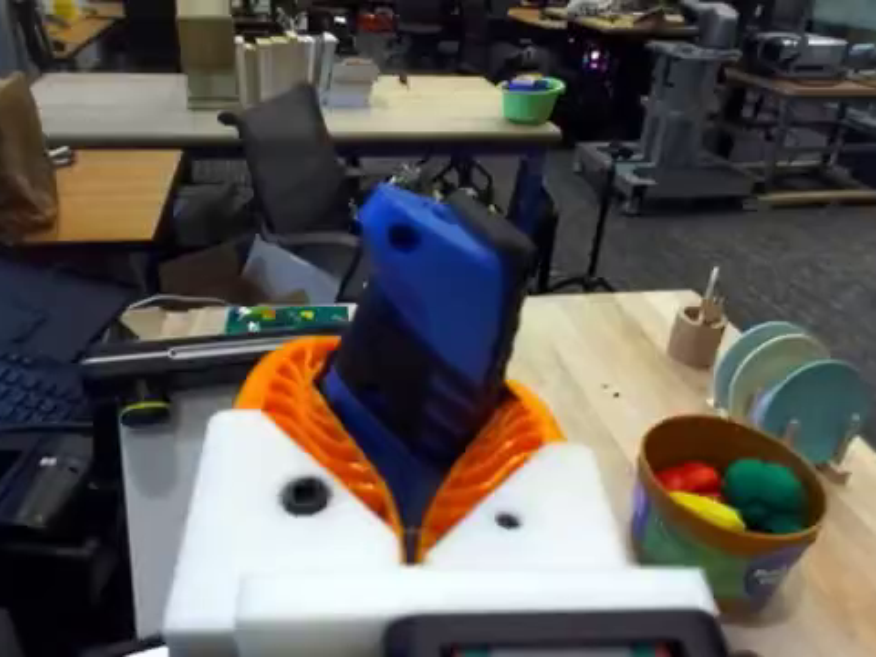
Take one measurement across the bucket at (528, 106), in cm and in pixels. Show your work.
Actual size: about 18.5 cm
Opposite edges: (503, 105), (557, 98)
Size in the image = sqrt((557 - 503)^2 + (105 - 98)^2) = 54 px
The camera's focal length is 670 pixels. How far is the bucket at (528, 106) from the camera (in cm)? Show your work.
Distance from the camera = focal length * actual size / size in the image = 670 * 18.5 / 54 = 229.5 cm
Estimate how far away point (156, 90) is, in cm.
254.2
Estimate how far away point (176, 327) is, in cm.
85.4
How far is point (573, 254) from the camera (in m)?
3.25
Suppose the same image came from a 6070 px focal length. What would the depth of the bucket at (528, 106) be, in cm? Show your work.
Distance from the camera = focal length * actual size / size in the image = 6070 * 18.5 / 54 = 2079.5 cm
